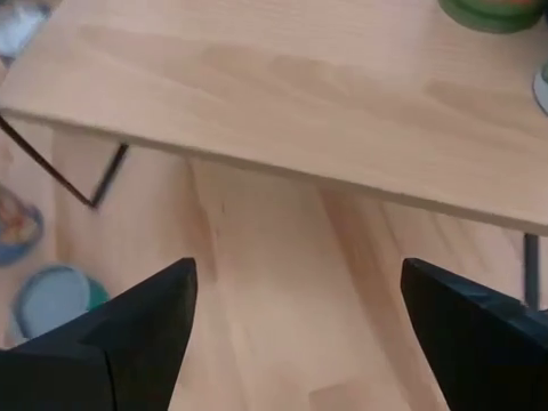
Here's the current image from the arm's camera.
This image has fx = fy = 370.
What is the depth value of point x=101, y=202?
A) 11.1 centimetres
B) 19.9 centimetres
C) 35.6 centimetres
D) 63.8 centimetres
C
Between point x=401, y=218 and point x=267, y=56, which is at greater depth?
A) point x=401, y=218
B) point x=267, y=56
A
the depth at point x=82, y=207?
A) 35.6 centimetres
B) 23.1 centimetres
A
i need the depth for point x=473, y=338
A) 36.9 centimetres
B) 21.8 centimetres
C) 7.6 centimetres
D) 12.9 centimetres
C
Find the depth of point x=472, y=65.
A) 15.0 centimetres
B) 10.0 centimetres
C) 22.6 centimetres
C
